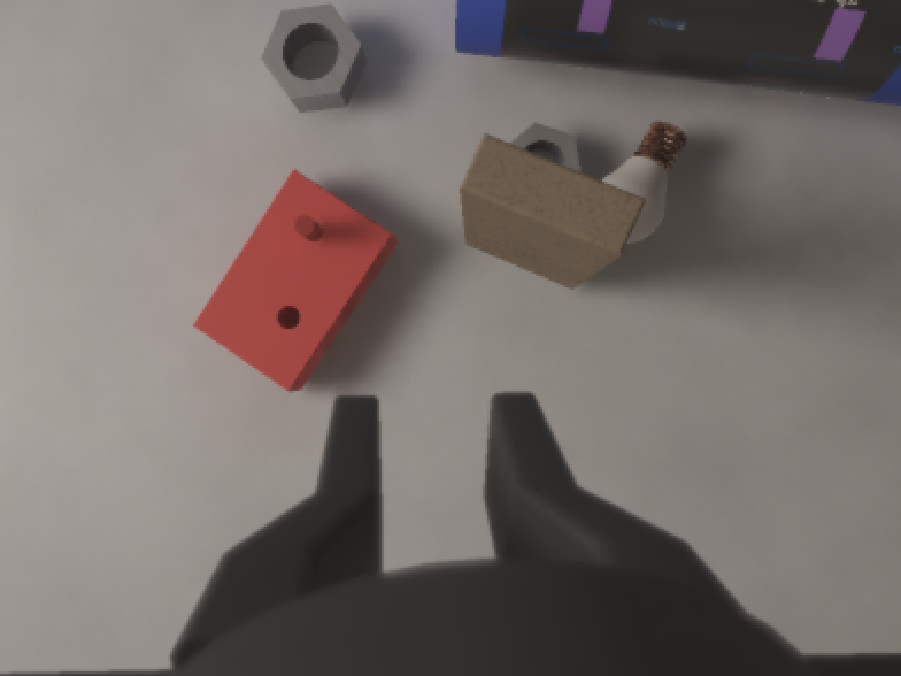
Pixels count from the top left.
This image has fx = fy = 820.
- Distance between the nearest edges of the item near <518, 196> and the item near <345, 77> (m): 0.064 m
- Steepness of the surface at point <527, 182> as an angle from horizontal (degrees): 0 degrees
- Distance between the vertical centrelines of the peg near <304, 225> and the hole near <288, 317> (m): 0.032 m
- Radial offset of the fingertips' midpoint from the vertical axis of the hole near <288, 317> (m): 0.067 m
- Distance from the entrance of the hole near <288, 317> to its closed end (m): 0.012 m
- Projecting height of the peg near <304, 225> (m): 0.016 m
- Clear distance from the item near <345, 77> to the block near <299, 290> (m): 0.026 m
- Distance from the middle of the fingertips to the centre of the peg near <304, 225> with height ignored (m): 0.079 m
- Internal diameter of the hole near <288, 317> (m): 0.008 m
